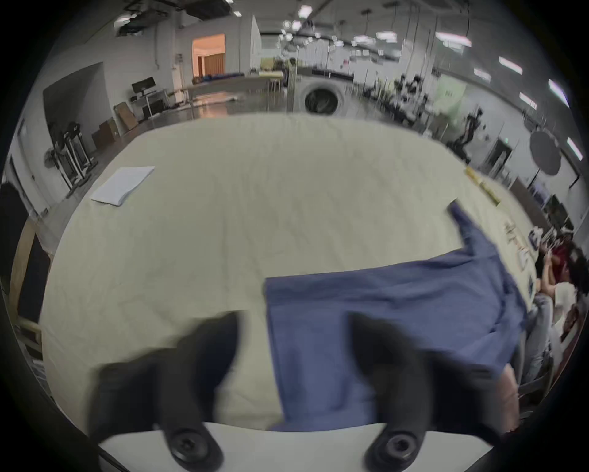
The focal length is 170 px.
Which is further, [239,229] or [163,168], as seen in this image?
[163,168]

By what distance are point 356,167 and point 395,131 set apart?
2.050ft

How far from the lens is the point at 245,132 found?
0.503m

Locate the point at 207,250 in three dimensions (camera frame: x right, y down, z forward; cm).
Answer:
(-12.9, 2.0, 23.5)

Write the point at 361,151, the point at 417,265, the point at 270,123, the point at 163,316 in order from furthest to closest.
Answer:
the point at 270,123 > the point at 361,151 > the point at 417,265 > the point at 163,316

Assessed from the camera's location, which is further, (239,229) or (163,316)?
(239,229)

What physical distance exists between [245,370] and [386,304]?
0.649 feet

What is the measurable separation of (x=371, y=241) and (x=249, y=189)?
24.2cm

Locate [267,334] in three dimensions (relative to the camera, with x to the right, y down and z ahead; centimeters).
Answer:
(-3.2, 11.3, 17.9)

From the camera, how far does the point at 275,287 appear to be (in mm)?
213

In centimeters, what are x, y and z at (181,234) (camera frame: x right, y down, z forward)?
(-18.5, -0.4, 24.6)

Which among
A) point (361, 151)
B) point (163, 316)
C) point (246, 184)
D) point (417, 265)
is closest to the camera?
point (163, 316)

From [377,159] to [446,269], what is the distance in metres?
0.368

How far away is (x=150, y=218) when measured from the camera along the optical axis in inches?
10.09

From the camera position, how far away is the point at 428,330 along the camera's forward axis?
0.182 m

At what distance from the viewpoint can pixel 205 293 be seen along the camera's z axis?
0.650ft

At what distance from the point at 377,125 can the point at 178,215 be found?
98.4cm

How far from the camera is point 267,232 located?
0.265 m

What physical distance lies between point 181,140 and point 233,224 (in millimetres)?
482

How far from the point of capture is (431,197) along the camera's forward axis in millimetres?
383

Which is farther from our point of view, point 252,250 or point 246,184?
point 246,184

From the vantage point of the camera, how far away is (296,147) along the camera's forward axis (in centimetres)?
45.0

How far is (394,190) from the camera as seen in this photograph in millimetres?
371
